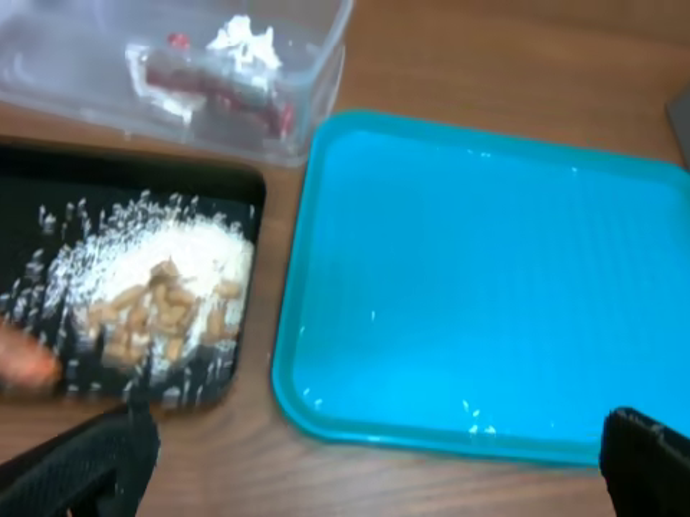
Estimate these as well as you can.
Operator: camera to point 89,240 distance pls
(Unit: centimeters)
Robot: 37.4 cm
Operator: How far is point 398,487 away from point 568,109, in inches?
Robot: 17.3 in
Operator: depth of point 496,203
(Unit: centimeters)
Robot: 43.3 cm
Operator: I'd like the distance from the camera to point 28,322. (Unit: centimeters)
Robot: 33.9 cm
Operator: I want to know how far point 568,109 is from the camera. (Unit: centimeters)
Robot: 51.2 cm
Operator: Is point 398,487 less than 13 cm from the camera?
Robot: No
